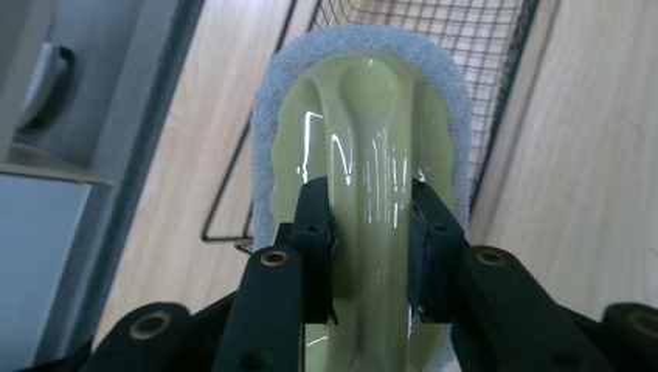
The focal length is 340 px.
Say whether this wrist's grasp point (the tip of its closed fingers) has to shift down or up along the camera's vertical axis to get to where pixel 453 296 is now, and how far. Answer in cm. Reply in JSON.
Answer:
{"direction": "down", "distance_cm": 1.8}

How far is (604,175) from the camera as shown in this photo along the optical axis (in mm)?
235

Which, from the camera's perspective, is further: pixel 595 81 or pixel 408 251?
pixel 595 81

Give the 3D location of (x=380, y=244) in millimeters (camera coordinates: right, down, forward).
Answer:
(13, 15, 84)

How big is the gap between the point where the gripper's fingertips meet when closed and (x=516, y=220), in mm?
194

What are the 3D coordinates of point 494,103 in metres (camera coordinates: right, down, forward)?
(0.133, -0.066, 0.266)

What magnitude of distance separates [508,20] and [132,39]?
147.1 centimetres

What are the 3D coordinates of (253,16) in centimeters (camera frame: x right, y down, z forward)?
(-8.2, -18.9, 37.3)

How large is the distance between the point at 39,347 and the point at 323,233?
1.67 metres

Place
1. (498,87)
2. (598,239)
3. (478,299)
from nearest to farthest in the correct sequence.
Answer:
(478,299) → (598,239) → (498,87)

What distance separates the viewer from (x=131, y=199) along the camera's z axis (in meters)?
1.23

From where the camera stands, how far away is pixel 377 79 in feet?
0.28

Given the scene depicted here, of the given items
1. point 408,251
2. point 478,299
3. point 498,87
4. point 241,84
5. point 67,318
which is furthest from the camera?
point 67,318

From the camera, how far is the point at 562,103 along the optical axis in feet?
0.82

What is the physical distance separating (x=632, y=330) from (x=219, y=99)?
1.260 ft

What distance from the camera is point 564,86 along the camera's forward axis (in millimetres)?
250

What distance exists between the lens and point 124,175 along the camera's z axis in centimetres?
125.1

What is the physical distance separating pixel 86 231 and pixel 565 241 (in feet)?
4.80

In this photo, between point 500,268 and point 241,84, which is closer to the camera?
point 500,268

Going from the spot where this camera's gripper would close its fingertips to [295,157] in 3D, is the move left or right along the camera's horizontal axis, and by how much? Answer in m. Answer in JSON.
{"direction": "left", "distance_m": 0.021}

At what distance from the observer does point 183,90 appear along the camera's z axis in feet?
1.31

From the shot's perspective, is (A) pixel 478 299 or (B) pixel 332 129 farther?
(B) pixel 332 129

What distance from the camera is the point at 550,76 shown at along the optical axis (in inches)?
10.03

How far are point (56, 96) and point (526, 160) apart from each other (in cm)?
186.5

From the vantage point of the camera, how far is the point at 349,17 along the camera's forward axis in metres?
0.33

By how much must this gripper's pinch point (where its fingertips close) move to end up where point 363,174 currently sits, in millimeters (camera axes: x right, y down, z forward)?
(-2, -9, -28)

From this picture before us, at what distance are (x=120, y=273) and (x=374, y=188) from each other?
427 millimetres
